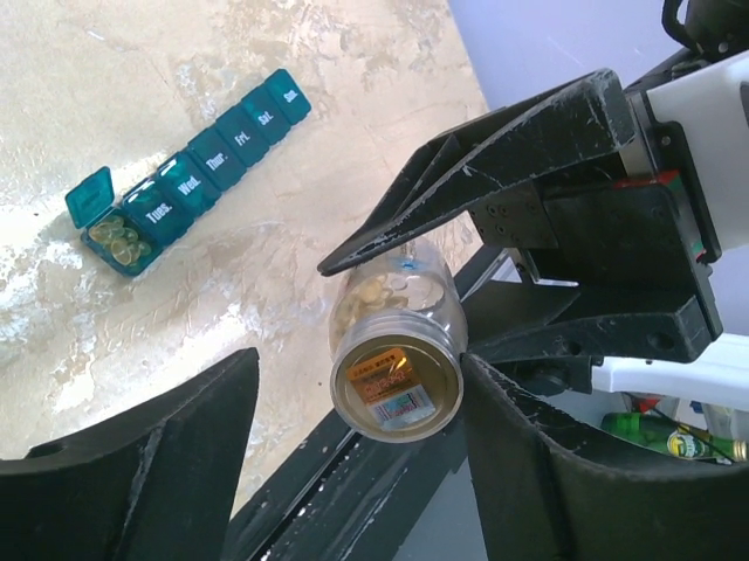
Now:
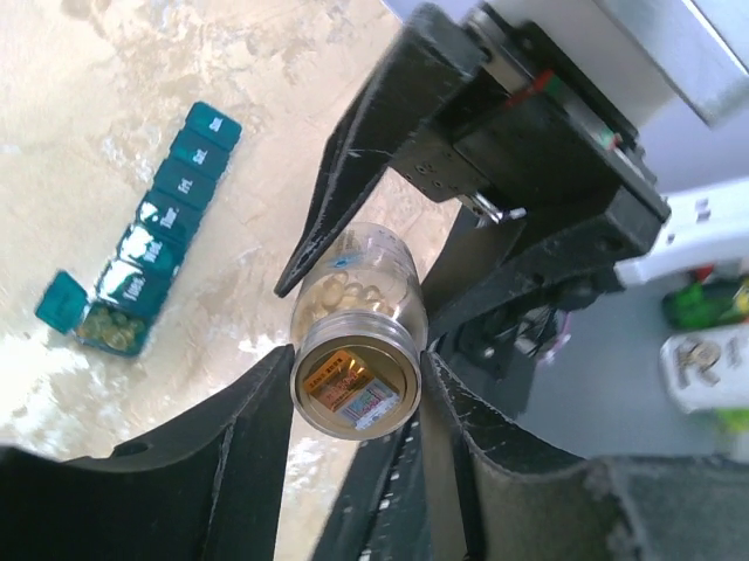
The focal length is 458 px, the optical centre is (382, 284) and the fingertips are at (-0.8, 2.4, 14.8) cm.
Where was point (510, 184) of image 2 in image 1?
[581, 255]
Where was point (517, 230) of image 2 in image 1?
[570, 298]
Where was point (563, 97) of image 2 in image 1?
[679, 199]
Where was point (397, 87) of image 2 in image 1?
[544, 129]
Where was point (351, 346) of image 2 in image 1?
[407, 347]
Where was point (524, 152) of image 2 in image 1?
[615, 232]
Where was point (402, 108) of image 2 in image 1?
[537, 149]
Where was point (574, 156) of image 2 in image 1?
[664, 252]
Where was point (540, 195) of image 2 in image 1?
[603, 275]
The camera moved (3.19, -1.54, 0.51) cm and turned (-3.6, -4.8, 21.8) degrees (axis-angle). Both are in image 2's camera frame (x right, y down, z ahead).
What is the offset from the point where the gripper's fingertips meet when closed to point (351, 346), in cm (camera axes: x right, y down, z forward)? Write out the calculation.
Same point in image 1: (407, 347)
Lens distortion: small
Without the rotation = (407, 347) rotated by (3.6, 4.8, -21.8) degrees = (461, 298)
Shift in x = 461 − 351 = 110 px
Pixels from centre = 461 − 382 = 79 px
Depth = (focal length × move right − pixels from centre × move ahead) ÷ shift = (458 × 3.19 − 79 × 0.51) ÷ 110 = (1461.02 − 40.29) ÷ 110 = 1420.73 ÷ 110 = 12.9 cm
Right of the camera = (x − centre x) × depth ÷ focal length = (351 − 382) × 12.9 ÷ 458 = -0.9 cm
Down from the camera = (y − centre y) × depth ÷ focal length = (346 − 284) × 12.9 ÷ 458 = 1.7 cm
Offset = (right, down, depth) − fingertips = (-0.9, 1.7, 12.9) − (-0.8, 2.4, 14.8) = (-0.1, -0.7, -1.9) cm
If I closed now, would that point be between the fingertips? no
